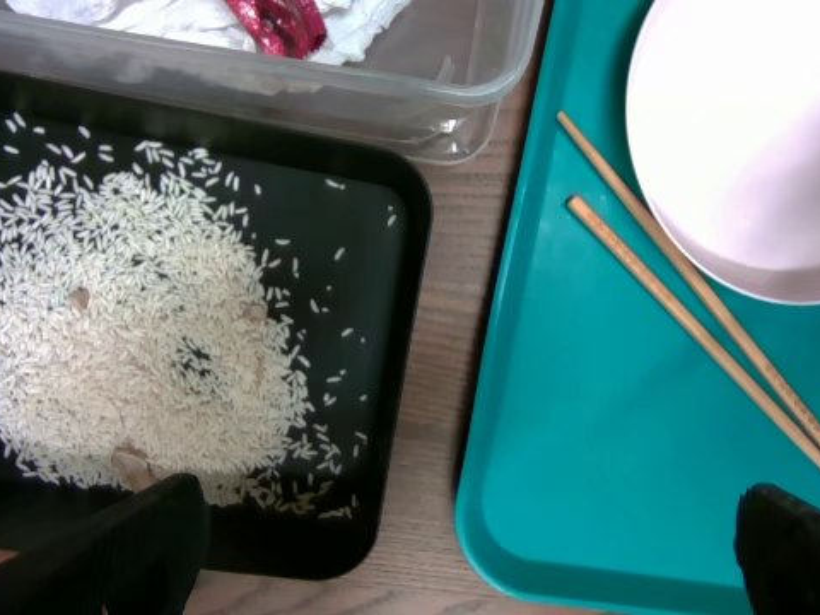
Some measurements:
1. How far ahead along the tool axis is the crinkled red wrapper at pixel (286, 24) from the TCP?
around 18.0 cm
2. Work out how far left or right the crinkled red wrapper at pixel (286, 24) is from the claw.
7.6 cm to the left
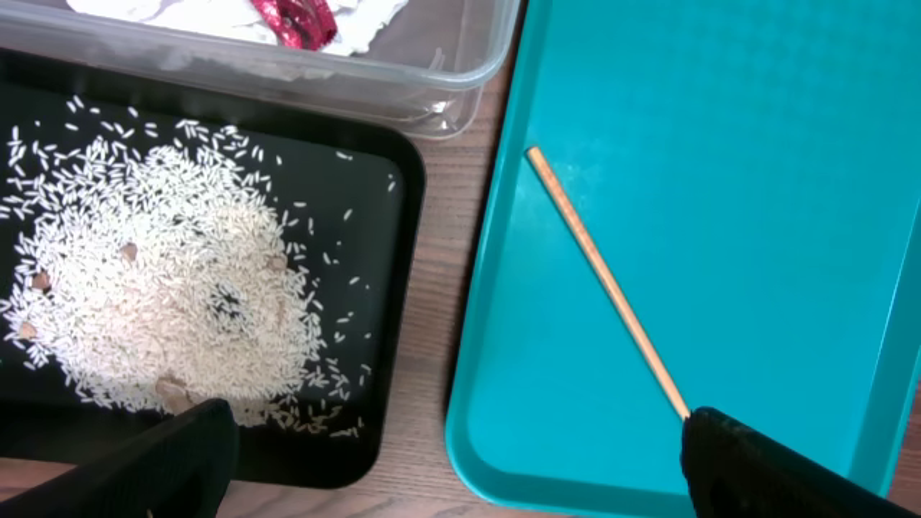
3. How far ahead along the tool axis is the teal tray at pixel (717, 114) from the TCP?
around 23.0 cm
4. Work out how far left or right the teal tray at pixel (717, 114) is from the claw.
16.0 cm to the right
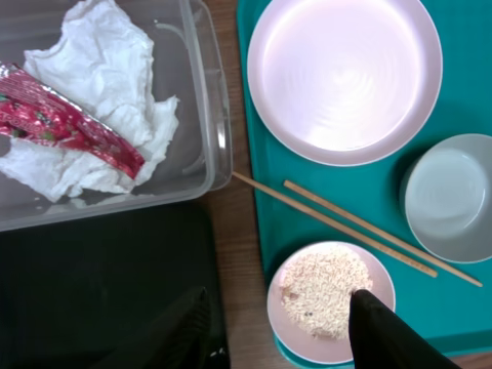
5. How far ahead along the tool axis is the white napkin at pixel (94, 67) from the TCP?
around 24.7 cm
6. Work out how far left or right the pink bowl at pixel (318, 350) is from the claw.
3.7 cm to the right
